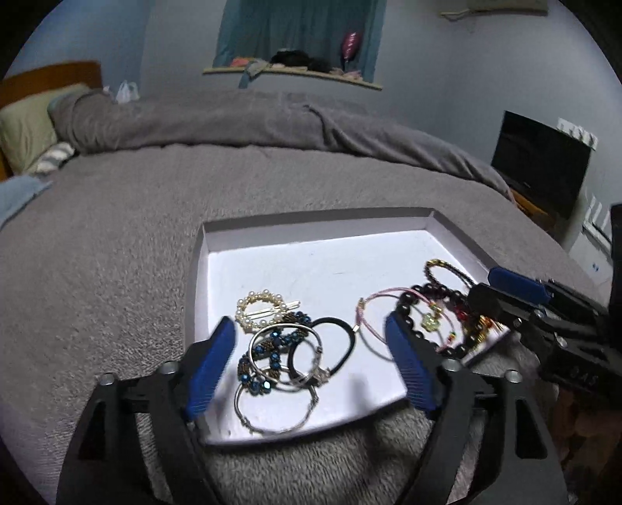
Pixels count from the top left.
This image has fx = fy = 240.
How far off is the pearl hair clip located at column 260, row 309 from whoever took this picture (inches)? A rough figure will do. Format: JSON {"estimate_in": 7}
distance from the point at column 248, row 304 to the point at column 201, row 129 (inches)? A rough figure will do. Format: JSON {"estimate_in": 23}
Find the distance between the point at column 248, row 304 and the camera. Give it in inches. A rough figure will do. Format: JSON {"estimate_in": 7}
